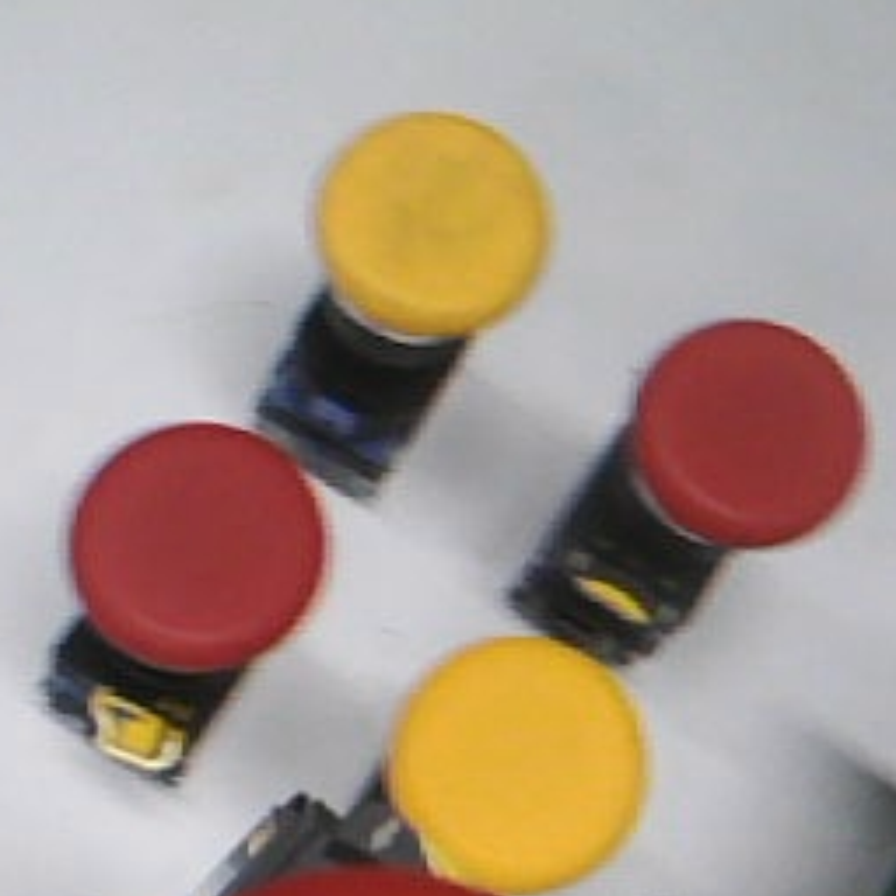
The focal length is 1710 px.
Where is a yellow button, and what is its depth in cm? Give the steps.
Pixel: (435, 211)
Opposite edges: (320, 225), (547, 225)
Size in pixels = 547 - 320 = 227 px
Actual size ≈ 3.6 cm
Depth = focal length × actual size / size in pixels = 1710 × 3.6 / 227 = 27.1 cm
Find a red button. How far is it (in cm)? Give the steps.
Pixel: (201, 544)
Opposite edges: (71, 547), (323, 547)
Size in pixels = 323 - 71 = 252 px
Actual size ≈ 3.6 cm
Depth = focal length × actual size / size in pixels = 1710 × 3.6 / 252 = 24.4 cm
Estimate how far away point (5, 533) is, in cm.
32.0
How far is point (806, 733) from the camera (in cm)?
33.1
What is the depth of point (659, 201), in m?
0.358
